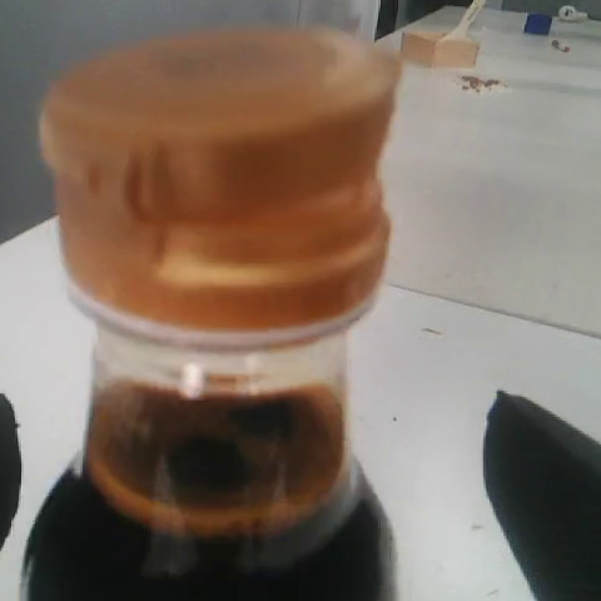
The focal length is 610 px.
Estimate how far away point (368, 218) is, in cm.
59.9
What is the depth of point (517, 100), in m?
1.096
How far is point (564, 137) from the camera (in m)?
0.902
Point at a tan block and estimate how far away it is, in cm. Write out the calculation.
Position in the image: (426, 49)
Opposite edges: (402, 47), (477, 52)
Apparent span = sqrt((477 - 402)^2 + (52 - 47)^2) = 75 px
Real span ≈ 15.8 cm
Distance from the camera = focal length * real span / apparent span = 610 * 15.8 / 75 = 128.5 cm
